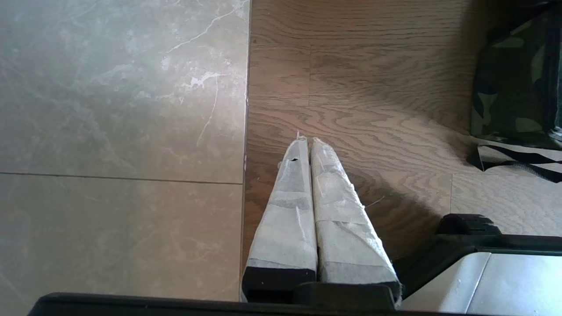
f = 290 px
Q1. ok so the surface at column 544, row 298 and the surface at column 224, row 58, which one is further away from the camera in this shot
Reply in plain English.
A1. Between the surface at column 544, row 298 and the surface at column 224, row 58, the object deeper in the scene is the surface at column 224, row 58.

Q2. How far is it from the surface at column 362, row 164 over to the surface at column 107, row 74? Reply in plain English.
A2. The Euclidean distance from the surface at column 362, row 164 to the surface at column 107, row 74 measures 22.6 inches.

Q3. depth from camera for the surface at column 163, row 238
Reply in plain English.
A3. The range from the camera to the surface at column 163, row 238 is 23.7 inches.

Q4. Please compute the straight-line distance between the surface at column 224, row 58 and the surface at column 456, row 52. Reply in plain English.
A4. Going straight from the surface at column 224, row 58 to the surface at column 456, row 52 covers 19.0 inches.

